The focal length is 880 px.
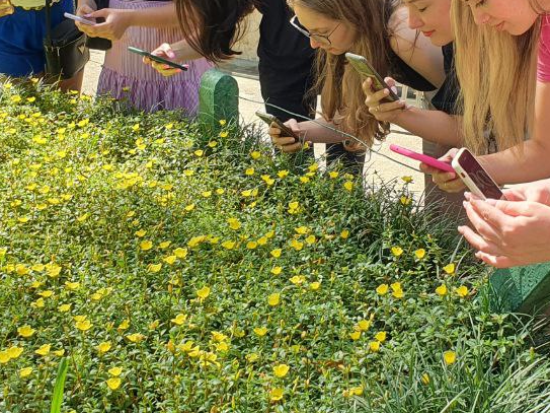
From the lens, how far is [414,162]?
14.1ft

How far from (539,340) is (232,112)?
1.50 meters

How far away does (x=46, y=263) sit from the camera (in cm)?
231

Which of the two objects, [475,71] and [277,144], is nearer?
[475,71]

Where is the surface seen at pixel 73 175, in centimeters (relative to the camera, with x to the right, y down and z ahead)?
(-60, -10, 277)

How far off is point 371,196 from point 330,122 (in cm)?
45

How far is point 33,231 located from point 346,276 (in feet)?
2.99

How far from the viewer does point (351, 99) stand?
273 centimetres

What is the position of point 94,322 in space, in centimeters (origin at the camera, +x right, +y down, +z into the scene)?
(-39, 25, 201)

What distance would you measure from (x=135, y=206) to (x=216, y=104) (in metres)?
0.60

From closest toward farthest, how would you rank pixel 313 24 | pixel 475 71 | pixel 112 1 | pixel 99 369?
pixel 99 369
pixel 475 71
pixel 313 24
pixel 112 1

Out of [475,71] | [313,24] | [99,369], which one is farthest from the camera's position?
[313,24]

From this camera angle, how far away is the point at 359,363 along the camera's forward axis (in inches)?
70.9

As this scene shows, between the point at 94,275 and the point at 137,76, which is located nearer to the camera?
the point at 94,275

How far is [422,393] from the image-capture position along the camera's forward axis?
1662mm

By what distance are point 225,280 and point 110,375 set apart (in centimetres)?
41

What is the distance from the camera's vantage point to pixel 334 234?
7.69ft

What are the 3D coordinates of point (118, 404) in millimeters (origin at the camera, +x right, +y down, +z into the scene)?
(-301, 384, 1815)

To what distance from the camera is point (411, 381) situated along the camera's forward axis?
1697mm

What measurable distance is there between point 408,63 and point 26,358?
57.0 inches

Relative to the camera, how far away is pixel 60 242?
2.42m

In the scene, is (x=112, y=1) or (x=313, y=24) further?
(x=112, y=1)

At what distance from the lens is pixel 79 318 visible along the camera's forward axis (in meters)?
1.99
